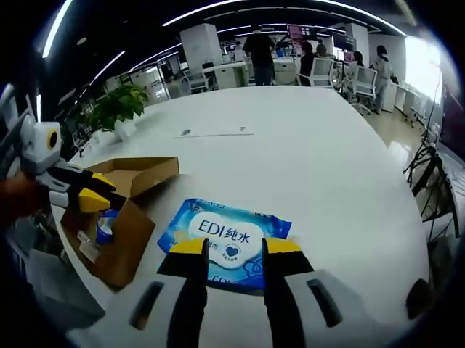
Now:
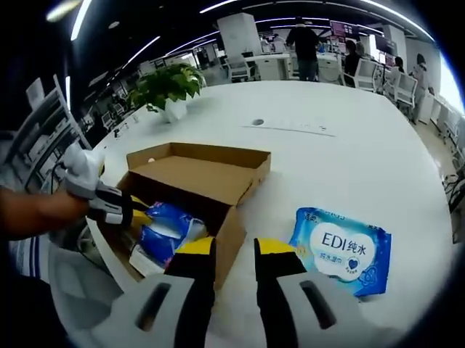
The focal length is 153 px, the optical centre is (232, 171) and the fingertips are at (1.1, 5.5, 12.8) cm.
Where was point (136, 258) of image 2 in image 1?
[84, 246]
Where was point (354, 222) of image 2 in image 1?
[237, 210]
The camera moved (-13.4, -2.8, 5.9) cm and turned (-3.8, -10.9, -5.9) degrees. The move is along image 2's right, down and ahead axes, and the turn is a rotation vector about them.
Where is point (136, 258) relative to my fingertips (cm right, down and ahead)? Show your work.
In image 1: (84, 246)
Lens distortion: too large to triangulate
Depth ~ 17.5 cm
Right of the camera ~ -14.9 cm
Down from the camera ~ 13.6 cm
From the fingertips = (right, down, depth) - fingertips = (-14.9, 13.6, 17.5) - (1.1, 5.5, 12.8) = (-16.0, 8.1, 4.7) cm
Between the fingers? no
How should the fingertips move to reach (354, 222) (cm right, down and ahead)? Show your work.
In image 1: (237, 210)
Lens distortion: too large to triangulate
Depth ~ 16.3 cm
Right of the camera ~ 17.9 cm
Down from the camera ~ 7.5 cm
From the fingertips = (right, down, depth) - fingertips = (17.9, 7.5, 16.3) - (1.1, 5.5, 12.8) = (16.8, 2.0, 3.5) cm
Between the fingers? no
